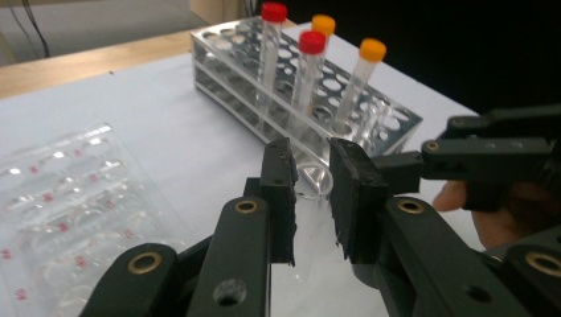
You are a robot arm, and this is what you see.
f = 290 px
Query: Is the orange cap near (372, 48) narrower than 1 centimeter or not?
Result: Nope
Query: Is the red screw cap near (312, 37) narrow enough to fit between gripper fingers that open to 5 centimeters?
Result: Yep
